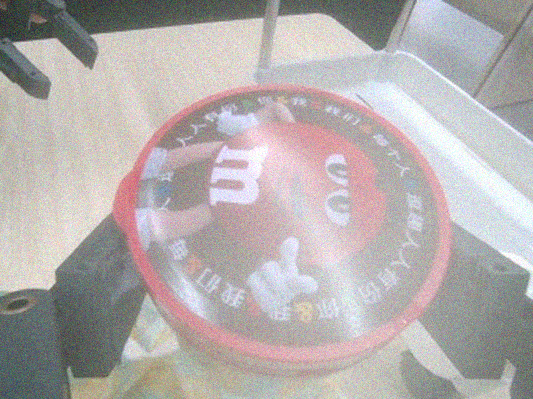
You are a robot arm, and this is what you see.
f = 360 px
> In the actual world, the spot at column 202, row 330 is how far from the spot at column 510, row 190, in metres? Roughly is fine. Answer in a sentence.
In the real scene, the spot at column 202, row 330 and the spot at column 510, row 190 are separated by 0.38 m, point to point.
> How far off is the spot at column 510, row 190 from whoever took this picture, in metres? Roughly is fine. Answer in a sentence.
The spot at column 510, row 190 lies at roughly 0.35 m from the camera.
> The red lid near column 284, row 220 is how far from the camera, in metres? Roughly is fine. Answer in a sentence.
From where the picture was taken, the red lid near column 284, row 220 is about 0.07 m away.
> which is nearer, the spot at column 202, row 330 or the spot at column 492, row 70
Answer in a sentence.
In the comparison between the spot at column 202, row 330 and the spot at column 492, row 70, the closer to the camera is the spot at column 202, row 330.
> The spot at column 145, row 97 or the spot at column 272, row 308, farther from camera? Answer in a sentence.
For the spot at column 145, row 97 versus the spot at column 272, row 308, the deeper object is the spot at column 145, row 97.
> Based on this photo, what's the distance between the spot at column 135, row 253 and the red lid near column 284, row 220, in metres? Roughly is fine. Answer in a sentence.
The estimated distance from the red lid near column 284, row 220 to the spot at column 135, row 253 is 0.03 m.
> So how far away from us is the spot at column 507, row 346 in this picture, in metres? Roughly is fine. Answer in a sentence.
The photo places the spot at column 507, row 346 at a depth of 0.07 m.
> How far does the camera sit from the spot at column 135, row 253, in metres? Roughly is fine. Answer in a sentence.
The spot at column 135, row 253 is at a depth of 0.07 m.
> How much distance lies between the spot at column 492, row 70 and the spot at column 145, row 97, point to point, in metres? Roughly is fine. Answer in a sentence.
The distance of the spot at column 492, row 70 from the spot at column 145, row 97 is about 1.34 m.
